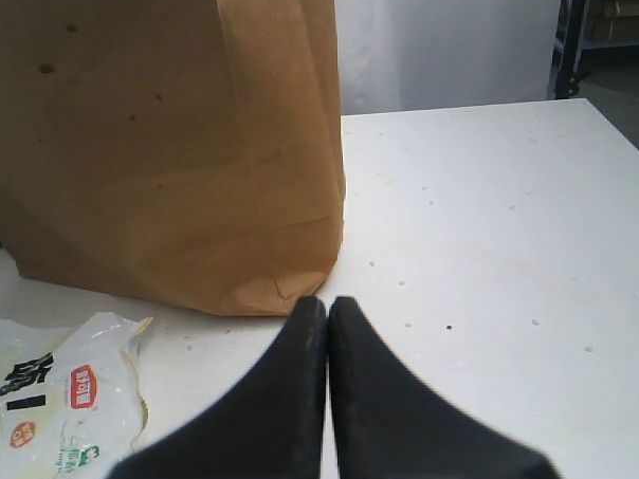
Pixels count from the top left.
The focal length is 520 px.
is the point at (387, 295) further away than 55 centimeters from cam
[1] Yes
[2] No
[2]
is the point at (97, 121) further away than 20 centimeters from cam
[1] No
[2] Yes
[2]
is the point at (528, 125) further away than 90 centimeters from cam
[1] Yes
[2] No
[2]
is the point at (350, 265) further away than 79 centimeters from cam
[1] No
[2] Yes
[1]
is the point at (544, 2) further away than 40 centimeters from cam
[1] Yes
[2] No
[1]
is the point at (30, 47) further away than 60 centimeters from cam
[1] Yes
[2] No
[2]
